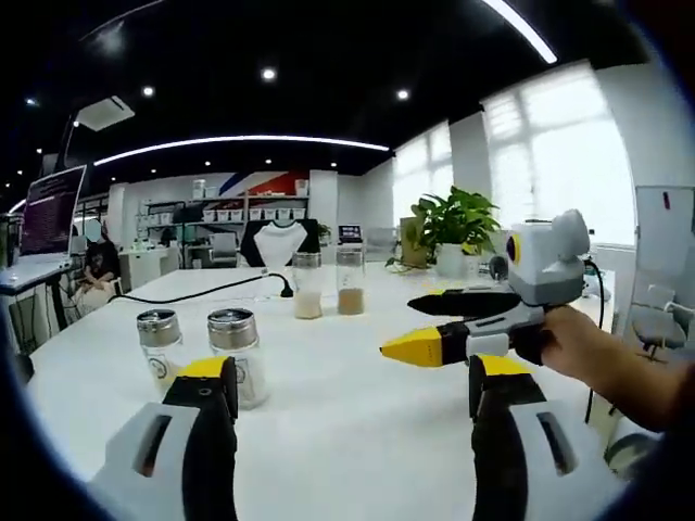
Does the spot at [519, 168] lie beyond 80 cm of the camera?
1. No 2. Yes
2
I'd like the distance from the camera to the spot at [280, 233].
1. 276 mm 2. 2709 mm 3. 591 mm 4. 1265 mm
4
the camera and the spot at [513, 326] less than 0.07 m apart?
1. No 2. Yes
1
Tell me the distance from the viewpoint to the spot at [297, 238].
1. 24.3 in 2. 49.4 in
2
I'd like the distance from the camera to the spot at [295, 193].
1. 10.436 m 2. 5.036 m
2
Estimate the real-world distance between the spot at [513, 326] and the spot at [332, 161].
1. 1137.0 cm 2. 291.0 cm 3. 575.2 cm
3
